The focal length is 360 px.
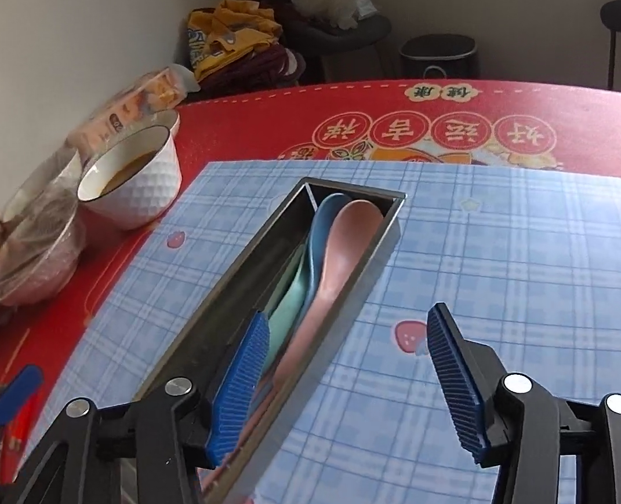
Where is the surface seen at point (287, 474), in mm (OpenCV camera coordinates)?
(-17, 134, 187)

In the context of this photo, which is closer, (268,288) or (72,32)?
(268,288)

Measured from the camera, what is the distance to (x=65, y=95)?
58.3cm

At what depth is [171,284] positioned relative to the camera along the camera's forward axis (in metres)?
0.33

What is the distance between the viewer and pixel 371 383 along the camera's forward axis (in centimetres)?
21.2

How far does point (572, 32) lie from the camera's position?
72.3cm

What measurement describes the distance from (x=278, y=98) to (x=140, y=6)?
552mm

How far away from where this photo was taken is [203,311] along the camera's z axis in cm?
23.7

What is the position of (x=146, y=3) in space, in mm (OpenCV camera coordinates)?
(-442, -622, 685)

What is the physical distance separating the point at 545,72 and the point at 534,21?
181 millimetres

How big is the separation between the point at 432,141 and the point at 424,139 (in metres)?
0.01

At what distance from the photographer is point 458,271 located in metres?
0.24

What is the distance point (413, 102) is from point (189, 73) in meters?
0.54

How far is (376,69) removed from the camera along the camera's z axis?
3.514 feet

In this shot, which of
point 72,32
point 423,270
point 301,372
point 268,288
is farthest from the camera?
point 72,32

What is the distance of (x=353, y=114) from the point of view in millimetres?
436

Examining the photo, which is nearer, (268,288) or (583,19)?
(268,288)

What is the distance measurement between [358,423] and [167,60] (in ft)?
3.11

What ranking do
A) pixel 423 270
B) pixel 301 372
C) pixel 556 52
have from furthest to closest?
pixel 556 52 → pixel 423 270 → pixel 301 372

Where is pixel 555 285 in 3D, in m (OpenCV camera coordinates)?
(0.169, 0.026, 0.207)

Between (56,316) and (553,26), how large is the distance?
4.442ft

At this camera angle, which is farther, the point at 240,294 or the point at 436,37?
the point at 436,37

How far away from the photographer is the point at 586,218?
229mm
